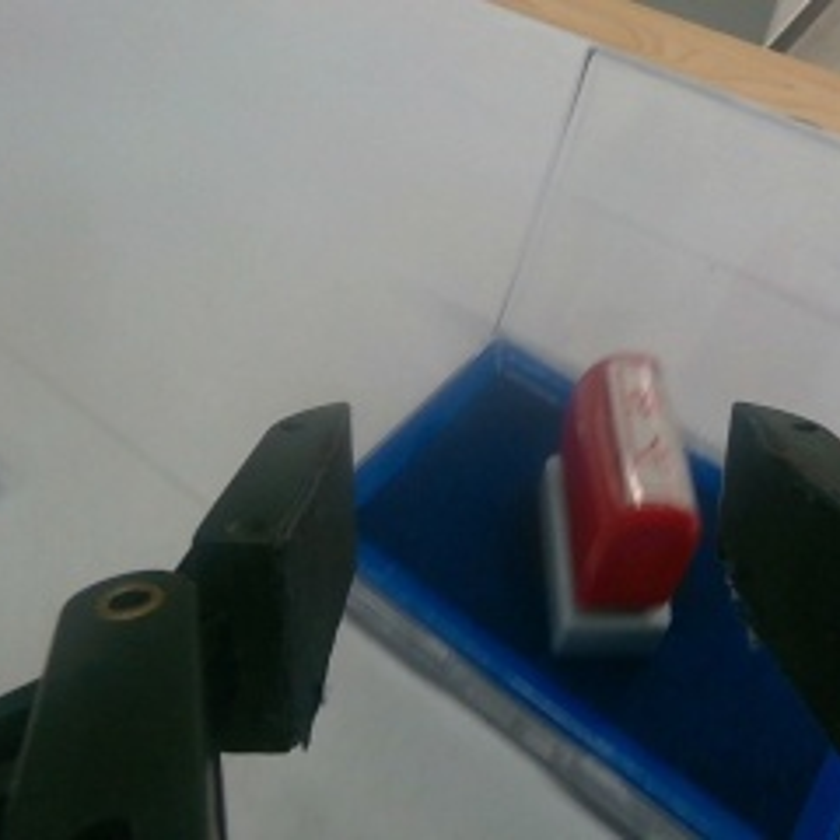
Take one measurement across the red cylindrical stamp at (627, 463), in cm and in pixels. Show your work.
Real span ~ 5.3 cm
Opposite edges: (616, 355), (642, 606)
Span in the image = sqrt((642 - 616)**2 + (606 - 355)**2) = 252 px
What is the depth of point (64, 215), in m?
0.280
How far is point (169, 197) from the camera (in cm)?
28.9
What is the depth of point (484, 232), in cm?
28.3
